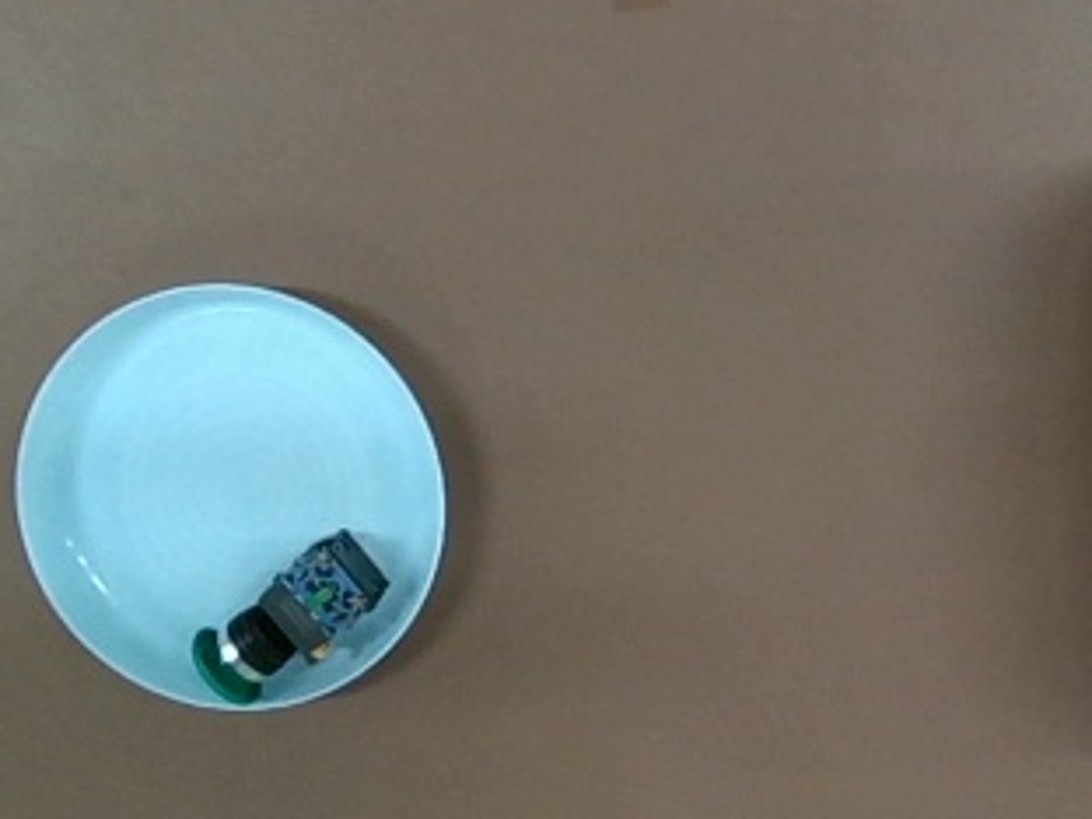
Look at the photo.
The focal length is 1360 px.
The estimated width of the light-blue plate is 0.186 metres.
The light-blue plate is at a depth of 0.587 metres.
